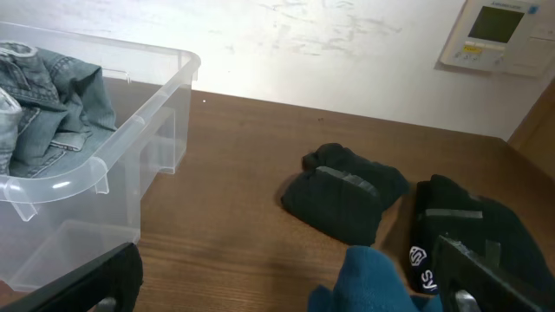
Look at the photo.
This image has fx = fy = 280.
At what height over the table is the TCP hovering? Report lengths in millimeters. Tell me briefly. To bring its tips level with the table, the hand must descend 163 mm.
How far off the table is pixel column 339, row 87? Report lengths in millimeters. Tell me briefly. Measured up from the table, pixel column 339, row 87 is at 55 mm.
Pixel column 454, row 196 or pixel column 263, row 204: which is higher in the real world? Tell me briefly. The one that's higher is pixel column 454, row 196.
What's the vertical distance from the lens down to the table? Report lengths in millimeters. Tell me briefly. The lens's height over the table is 243 mm.
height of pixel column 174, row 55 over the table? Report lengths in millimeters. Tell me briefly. Pixel column 174, row 55 is 132 mm above the table.
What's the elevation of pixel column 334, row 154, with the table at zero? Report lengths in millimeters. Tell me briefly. Pixel column 334, row 154 is 34 mm above the table.
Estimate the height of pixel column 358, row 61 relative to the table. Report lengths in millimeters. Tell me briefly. Pixel column 358, row 61 is 116 mm above the table.
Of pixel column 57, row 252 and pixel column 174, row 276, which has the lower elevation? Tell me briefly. Of pixel column 57, row 252 and pixel column 174, row 276, pixel column 174, row 276 is lower.
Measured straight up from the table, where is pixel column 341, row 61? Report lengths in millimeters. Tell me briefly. Pixel column 341, row 61 is 110 mm above the table.
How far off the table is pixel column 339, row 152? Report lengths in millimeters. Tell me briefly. Relative to the table, the height of pixel column 339, row 152 is 35 mm.
